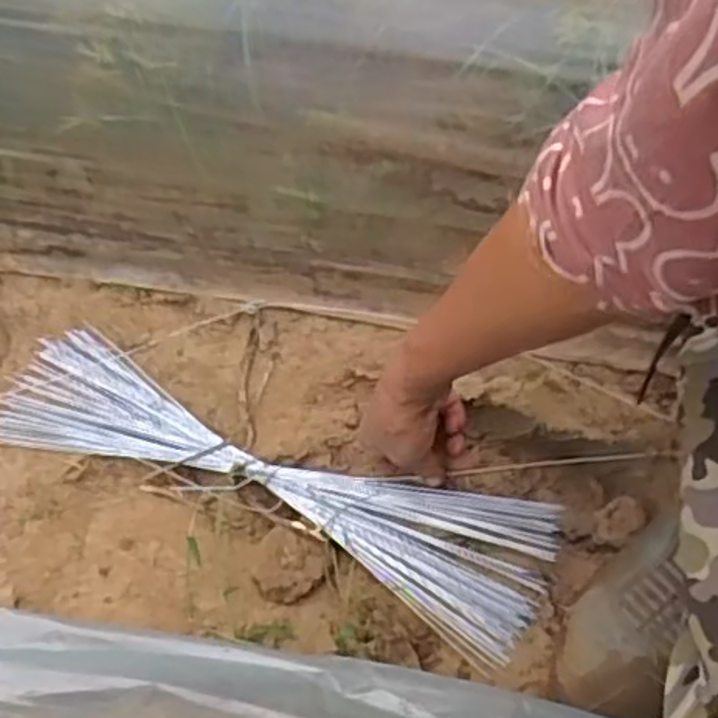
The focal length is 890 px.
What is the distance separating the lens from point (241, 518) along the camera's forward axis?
0.694m

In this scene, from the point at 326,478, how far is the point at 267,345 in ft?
0.451

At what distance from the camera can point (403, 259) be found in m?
0.701

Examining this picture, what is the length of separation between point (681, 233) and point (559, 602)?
411mm

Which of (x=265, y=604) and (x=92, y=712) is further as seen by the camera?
(x=265, y=604)

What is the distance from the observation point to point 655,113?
266mm

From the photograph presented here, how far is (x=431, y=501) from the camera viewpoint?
2.148 ft

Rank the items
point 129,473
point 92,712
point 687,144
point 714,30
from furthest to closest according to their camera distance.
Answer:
point 129,473, point 92,712, point 687,144, point 714,30

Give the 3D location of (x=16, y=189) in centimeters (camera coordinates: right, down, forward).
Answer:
(-26.4, -12.9, 71.5)

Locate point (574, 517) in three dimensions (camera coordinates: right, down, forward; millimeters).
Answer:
(177, 130, 718)

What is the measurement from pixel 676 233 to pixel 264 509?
454 millimetres

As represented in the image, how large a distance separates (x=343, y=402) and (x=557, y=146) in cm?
39.2

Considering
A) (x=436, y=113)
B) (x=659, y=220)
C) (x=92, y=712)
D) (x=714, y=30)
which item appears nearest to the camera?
(x=714, y=30)

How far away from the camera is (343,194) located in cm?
67.0

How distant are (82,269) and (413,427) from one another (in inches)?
13.37

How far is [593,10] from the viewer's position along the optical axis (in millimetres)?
614

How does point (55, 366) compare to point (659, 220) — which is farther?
point (55, 366)

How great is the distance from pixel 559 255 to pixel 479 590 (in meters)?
0.323

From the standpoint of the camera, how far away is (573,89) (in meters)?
0.621

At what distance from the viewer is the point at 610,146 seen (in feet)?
1.013

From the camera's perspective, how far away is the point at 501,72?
61.5 cm

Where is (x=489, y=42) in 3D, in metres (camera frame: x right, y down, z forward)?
(0.088, -0.212, 0.615)

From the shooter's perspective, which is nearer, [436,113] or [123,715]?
[123,715]
